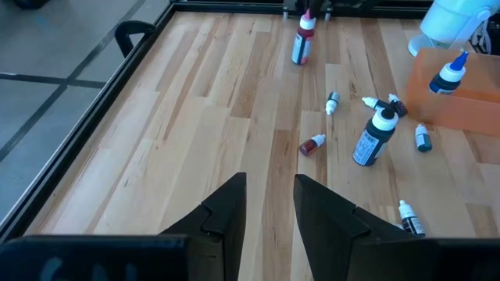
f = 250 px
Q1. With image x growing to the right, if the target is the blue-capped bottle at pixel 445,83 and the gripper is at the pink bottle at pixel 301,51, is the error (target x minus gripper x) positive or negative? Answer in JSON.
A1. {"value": "positive"}

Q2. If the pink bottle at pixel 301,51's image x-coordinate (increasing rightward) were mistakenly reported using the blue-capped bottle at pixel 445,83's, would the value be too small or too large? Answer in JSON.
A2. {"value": "too large"}

